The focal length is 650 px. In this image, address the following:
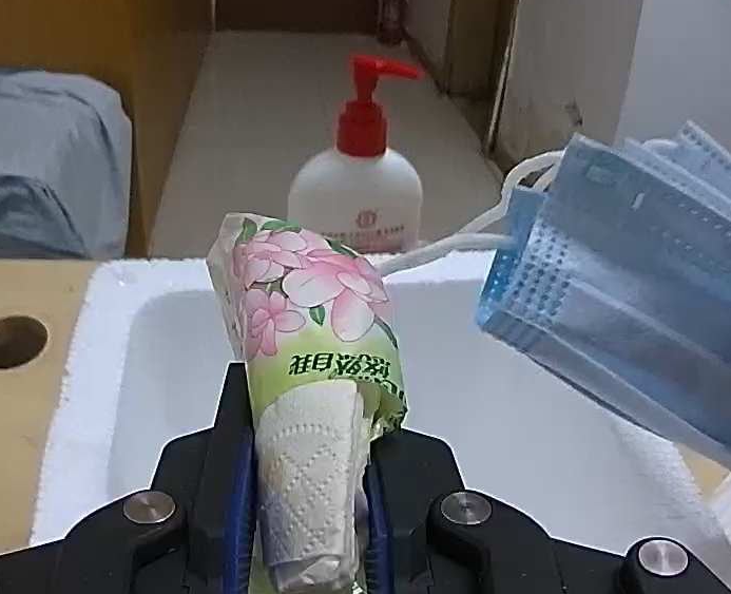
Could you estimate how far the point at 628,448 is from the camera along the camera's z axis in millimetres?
173

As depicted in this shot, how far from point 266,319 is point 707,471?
367 mm

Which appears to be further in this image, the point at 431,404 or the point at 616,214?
the point at 431,404

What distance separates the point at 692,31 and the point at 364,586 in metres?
1.76

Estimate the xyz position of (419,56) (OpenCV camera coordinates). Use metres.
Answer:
(0.319, -1.334, 3.459)

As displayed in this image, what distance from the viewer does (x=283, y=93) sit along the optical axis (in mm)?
2905

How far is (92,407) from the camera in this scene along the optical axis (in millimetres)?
167

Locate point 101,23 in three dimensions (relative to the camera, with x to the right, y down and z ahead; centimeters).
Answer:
(-62.0, -63.8, 134.7)

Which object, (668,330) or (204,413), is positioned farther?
(204,413)

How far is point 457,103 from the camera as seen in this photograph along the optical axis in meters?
2.98

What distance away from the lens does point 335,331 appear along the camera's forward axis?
0.10 meters

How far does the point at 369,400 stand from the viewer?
0.325 feet

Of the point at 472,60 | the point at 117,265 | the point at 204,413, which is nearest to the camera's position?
the point at 117,265

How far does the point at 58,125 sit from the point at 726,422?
1370 mm

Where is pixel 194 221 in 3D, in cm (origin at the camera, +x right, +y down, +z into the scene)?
(-53.0, -23.2, 196.3)

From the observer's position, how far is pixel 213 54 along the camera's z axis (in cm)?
336.4

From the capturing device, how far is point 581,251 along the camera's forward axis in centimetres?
12.3

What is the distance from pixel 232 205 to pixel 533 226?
2.01 meters

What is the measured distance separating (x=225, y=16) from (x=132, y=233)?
257.1 centimetres

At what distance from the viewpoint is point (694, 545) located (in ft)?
0.48

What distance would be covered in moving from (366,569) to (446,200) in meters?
2.16

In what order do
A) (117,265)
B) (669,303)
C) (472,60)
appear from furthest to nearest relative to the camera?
1. (472,60)
2. (117,265)
3. (669,303)

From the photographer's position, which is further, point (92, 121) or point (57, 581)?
point (92, 121)
